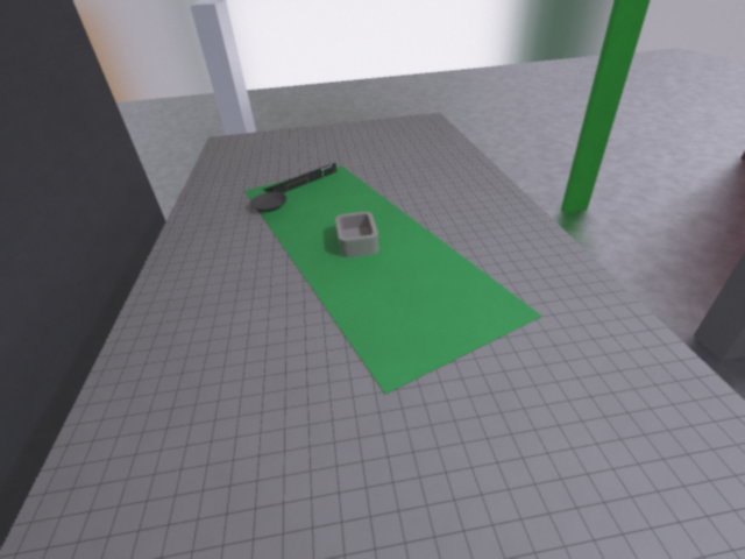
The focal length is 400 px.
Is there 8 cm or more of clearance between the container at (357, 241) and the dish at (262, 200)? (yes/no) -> yes
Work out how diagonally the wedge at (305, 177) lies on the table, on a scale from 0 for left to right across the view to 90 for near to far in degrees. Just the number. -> 42
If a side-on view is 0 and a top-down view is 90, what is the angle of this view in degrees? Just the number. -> 38
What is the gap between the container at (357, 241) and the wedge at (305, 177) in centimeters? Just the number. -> 19
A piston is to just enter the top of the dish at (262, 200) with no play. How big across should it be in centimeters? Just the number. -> 6
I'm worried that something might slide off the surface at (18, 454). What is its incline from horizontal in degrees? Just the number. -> 90
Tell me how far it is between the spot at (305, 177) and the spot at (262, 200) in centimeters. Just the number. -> 10
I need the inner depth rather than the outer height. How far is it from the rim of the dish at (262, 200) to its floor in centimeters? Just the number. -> 1
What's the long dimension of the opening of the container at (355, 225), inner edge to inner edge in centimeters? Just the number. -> 6
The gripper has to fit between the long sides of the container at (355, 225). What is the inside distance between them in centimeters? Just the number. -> 4
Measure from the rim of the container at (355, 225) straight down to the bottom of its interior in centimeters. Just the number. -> 2
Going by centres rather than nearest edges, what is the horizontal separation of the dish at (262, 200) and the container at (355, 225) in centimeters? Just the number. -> 21
